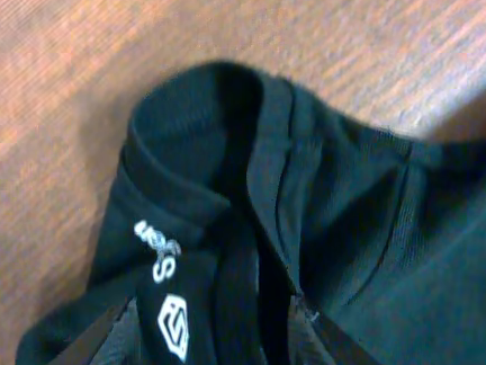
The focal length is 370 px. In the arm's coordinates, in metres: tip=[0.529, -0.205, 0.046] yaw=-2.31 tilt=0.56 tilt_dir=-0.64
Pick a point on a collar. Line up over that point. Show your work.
Collar: at (194, 150)
Spot straight below the gripper: (219, 290)
Gap right in the image: about -0.011 m
Gap up in the image: about 0.051 m
Image right, in the arm's axes = (cos(yaw), sin(yaw)) = (cos(-2.31), sin(-2.31)) = (-0.674, -0.739)
Image up, in the arm's axes = (-sin(yaw), cos(yaw)) = (0.739, -0.674)
Move = gap right * image right + gap up * image up = -0.011 * (-0.674, -0.739) + 0.051 * (0.739, -0.674) = (0.045, -0.026) m
Target = tip + move = (0.529, -0.205) + (0.045, -0.026) = (0.574, -0.231) m
Distance to move = sqrt(0.045^2 + (-0.026)^2) = 0.052 m
Lined up before moving (within 0.02 m)? 0.052 >= 0.02, so no
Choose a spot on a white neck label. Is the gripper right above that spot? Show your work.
White neck label: at (172, 323)
Spot straight below the gripper: (219, 290)
Gap right in the image: about -0.017 m
Gap up in the image: about -0.013 m
Image right, in the arm's axes = (cos(yaw), sin(yaw)) = (cos(-2.31), sin(-2.31)) = (-0.674, -0.739)
Image up, in the arm's axes = (-sin(yaw), cos(yaw)) = (0.739, -0.674)
Move = gap right * image right + gap up * image up = -0.017 * (-0.674, -0.739) + (-0.013) * (0.739, -0.674) = (0.002, 0.021) m
Target = tip + move = (0.529, -0.205) + (0.002, 0.021) = (0.531, -0.184) m
Distance to move = sqrt(0.002^2 + 0.021^2) = 0.021 m
Lined up (within 0.02 m)? 0.021 >= 0.02, so no
